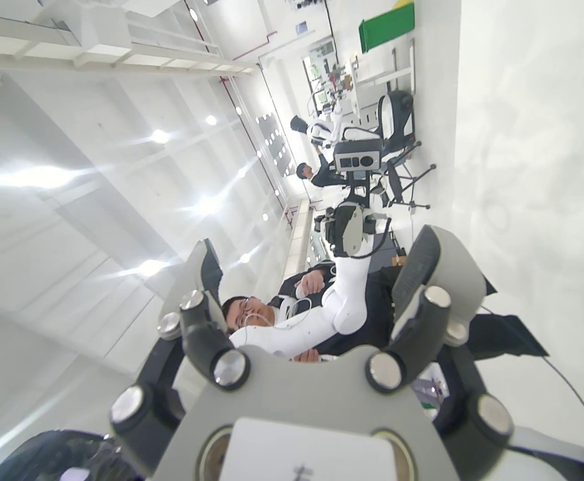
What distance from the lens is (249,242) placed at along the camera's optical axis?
21.082 feet

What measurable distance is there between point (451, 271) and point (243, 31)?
8.102 m

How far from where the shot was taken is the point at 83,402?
11.055 ft

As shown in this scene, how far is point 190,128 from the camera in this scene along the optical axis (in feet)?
17.338

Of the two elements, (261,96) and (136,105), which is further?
(261,96)

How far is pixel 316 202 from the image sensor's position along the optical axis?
7.147 meters

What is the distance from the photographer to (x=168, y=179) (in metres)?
4.712

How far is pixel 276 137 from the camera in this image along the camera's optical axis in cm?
708.5

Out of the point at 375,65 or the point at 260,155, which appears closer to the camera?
the point at 375,65

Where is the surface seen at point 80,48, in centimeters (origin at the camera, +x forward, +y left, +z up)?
(336.0, 384.8, 297.2)

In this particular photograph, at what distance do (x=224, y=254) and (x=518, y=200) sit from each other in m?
6.078

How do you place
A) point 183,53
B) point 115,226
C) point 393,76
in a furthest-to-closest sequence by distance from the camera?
point 183,53, point 115,226, point 393,76

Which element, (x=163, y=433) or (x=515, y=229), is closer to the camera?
(x=163, y=433)

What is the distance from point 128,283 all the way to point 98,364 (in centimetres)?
140.0

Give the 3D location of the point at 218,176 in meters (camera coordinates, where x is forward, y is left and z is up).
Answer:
(5.796, 2.601, 1.379)

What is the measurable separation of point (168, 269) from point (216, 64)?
5.590 meters

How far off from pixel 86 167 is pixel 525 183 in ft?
18.483

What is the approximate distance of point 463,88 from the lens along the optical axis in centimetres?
33.6

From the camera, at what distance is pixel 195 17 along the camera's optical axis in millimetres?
5572

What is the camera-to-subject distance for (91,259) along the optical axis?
367.3 centimetres

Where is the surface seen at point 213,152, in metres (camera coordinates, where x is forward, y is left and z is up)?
(5.719, 2.722, 2.058)

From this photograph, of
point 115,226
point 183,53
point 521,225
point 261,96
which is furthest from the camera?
point 261,96

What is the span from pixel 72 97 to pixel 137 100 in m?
1.038
